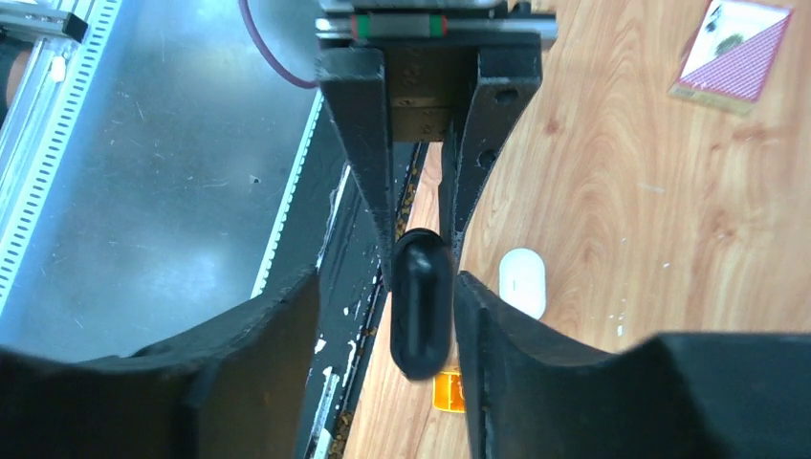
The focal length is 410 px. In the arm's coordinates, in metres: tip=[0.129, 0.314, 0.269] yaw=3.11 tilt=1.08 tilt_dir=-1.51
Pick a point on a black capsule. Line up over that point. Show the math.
Black capsule: at (424, 270)
Going straight down, the gripper lands at: (400, 281)
Gap right in the picture ≈ 0.011 m
Gap up in the picture ≈ 0.004 m
Picture right, in the arm's axes = (cos(yaw), sin(yaw)) = (cos(3.11), sin(3.11)) = (-1.000, 0.032)
Picture up, in the arm's axes = (-sin(yaw), cos(yaw)) = (-0.032, -1.000)
Move = gap right × picture right + gap up × picture up = 0.011 × (-1.000, 0.032) + 0.004 × (-0.032, -1.000) = (-0.011, -0.004) m
Goal = tip + move = (0.129, 0.314) + (-0.011, -0.004) = (0.118, 0.310) m
Distance to move = √((-0.011)² + (-0.004)²) = 0.012 m
Lined up before the move (within 0.02 m)? 0.012 < 0.02, so yes
